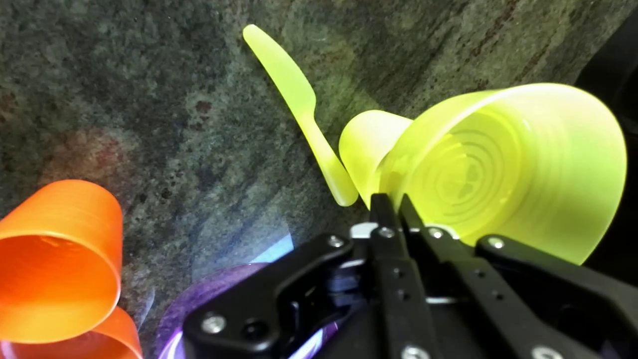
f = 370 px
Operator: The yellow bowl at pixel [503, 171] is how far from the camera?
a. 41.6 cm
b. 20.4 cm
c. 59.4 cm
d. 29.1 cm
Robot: b
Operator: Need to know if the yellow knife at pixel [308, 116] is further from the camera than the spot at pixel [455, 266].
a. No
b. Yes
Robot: b
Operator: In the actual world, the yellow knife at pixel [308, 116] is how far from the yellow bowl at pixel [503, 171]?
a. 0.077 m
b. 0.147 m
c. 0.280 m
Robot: b
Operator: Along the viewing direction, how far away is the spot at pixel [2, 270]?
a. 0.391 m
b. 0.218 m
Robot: b
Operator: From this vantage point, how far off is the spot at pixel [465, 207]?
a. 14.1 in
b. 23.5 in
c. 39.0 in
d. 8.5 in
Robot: d
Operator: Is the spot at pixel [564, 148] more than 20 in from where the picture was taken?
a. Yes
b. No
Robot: b
